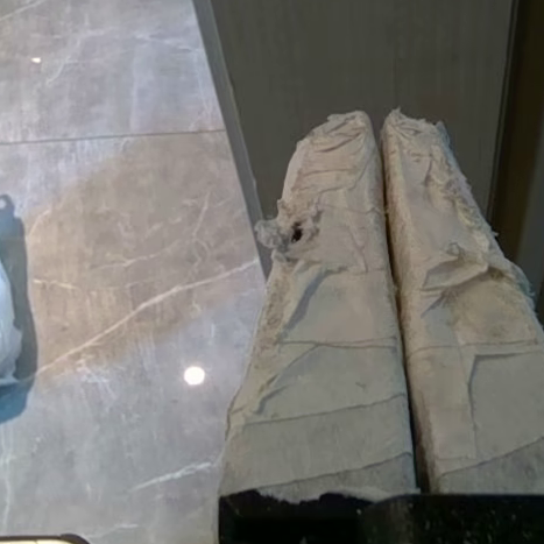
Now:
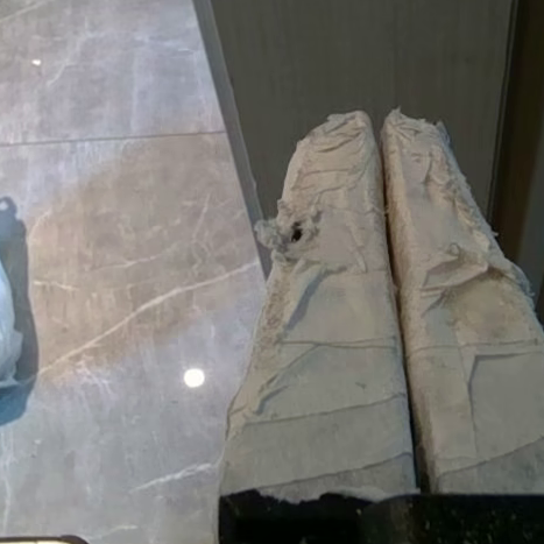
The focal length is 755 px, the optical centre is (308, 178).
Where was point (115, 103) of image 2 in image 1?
[115, 101]
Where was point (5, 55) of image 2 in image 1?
[4, 53]
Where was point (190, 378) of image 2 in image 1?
[190, 376]
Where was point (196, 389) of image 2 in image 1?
[196, 388]
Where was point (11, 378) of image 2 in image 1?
[10, 375]
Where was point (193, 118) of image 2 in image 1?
[193, 116]
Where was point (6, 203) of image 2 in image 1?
[4, 201]
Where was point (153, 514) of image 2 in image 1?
[153, 512]
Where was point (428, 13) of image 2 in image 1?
[428, 11]
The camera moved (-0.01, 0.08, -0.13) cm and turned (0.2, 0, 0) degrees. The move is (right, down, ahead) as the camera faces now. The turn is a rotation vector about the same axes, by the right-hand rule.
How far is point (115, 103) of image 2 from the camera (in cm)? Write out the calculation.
Match in image 1: (115, 101)
Lens distortion: small
Corrected for the turn = (115, 101) rotated by (-0.2, 0, 0) degrees = (115, 104)
Parallax in y = 104 − 103 = 1 px, too small to triangulate
Estimated depth ≈ 121.7 cm
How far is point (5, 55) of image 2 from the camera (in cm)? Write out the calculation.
Match in image 1: (4, 53)
Lens distortion: small
Corrected for the turn = (4, 53) rotated by (-0.2, 0, 0) degrees = (4, 56)
Parallax in x = 4 − 5 = -1 px, too small to triangulate
Estimated depth ≈ 132.6 cm
